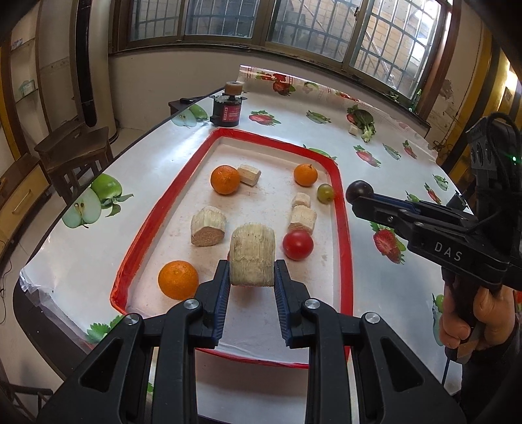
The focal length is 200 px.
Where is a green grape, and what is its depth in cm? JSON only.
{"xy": [325, 190], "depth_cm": 26.4}
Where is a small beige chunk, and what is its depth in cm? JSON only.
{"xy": [209, 222], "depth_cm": 18.0}
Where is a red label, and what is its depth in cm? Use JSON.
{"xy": [231, 112], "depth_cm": 35.6}
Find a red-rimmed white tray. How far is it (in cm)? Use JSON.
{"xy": [251, 337], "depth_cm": 15.1}
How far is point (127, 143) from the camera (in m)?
1.528
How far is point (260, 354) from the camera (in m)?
0.142
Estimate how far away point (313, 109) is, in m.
0.558
